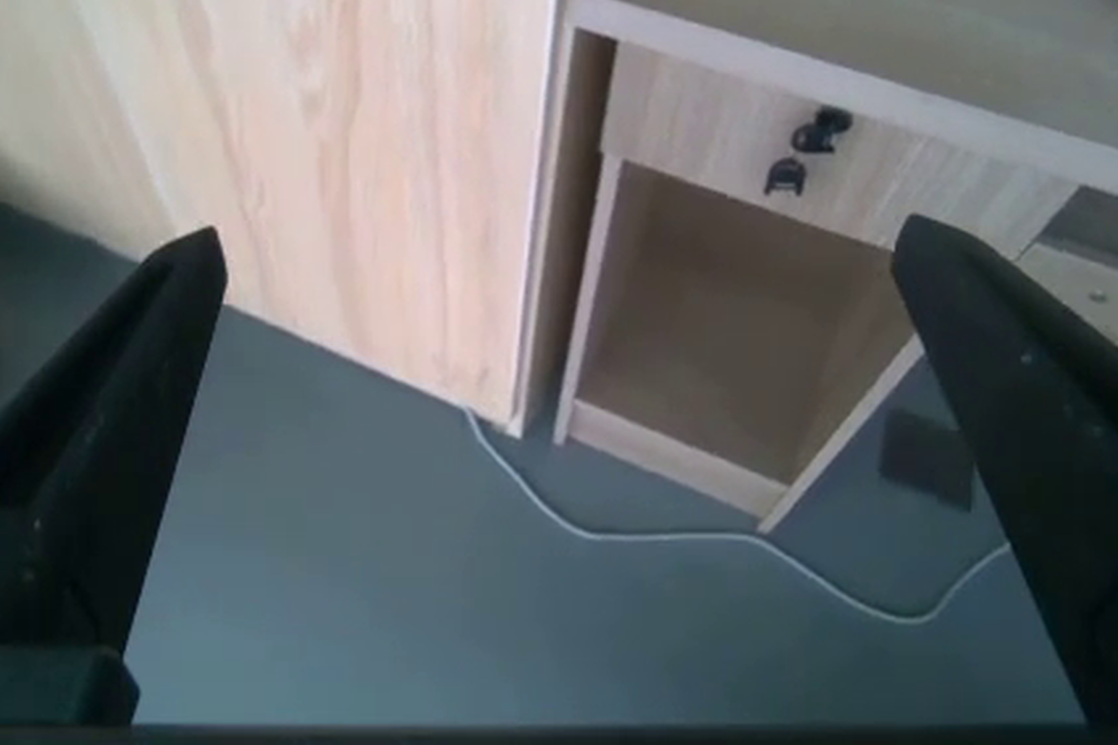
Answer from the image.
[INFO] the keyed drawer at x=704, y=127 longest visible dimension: 285 mm
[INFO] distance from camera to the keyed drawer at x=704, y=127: 588 mm
